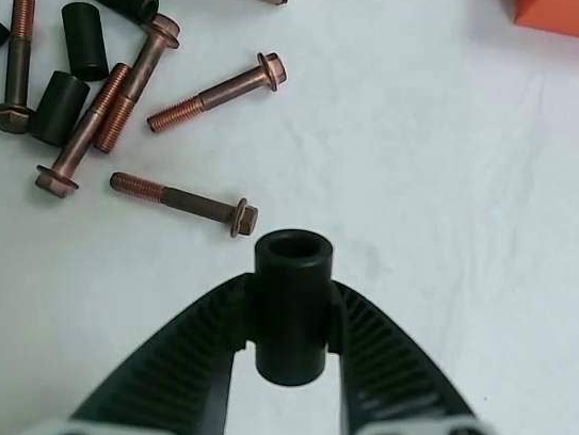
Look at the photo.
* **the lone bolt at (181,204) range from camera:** 23.9 centimeters
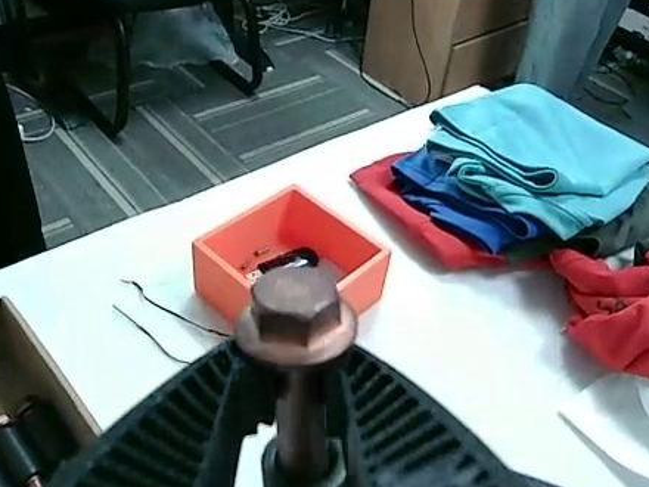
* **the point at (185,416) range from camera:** 10.4 centimeters
